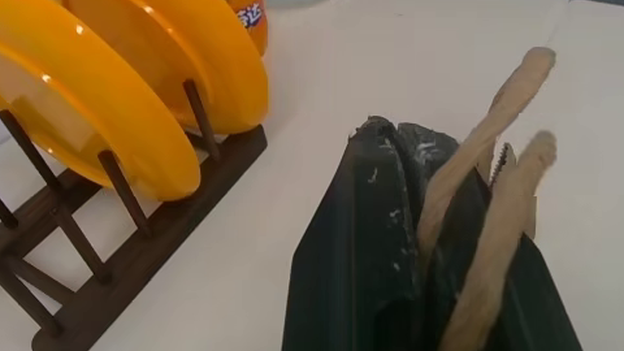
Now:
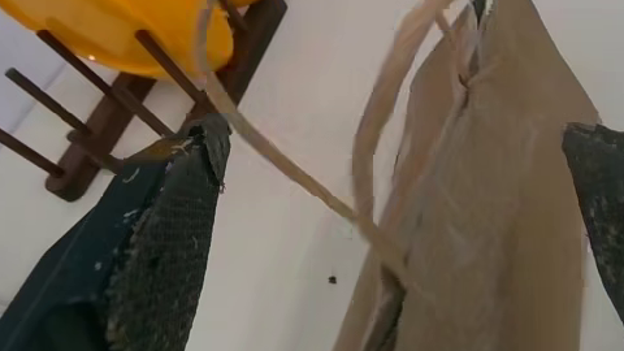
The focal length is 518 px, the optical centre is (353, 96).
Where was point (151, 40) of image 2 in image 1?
[112, 160]
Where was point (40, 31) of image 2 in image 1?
[3, 111]
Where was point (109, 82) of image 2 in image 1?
[56, 173]
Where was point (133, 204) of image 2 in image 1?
on the gripper
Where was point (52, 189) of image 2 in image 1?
out of view
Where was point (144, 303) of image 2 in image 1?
on the gripper
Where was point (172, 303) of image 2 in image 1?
on the gripper
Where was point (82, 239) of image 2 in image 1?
on the gripper
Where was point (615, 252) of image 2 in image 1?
on the gripper
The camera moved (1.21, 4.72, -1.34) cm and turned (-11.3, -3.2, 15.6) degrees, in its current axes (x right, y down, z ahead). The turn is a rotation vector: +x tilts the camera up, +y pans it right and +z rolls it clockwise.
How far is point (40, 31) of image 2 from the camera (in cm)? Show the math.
Match in image 1: (3, 111)
Lens distortion: small
Corrected for the turn = (3, 111) rotated by (11.3, 3.2, -15.6) degrees = (47, 98)
Shift in y = 98 − 31 = 67 px
Pixels from centre = 98 − 96 = 2 px
Depth = (focal length × move down − pixels from centre × move ahead) ÷ shift = (518 × 4.72 − 2 × (-1.34)) ÷ 67 = (2444.96 − (-2.68)) ÷ 67 = 2447.64 ÷ 67 = 36.5 cm
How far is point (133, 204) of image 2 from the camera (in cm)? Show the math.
Match in image 1: it moves with the camera, so can't triangulate
Depth by eye ≈ 6.9 cm
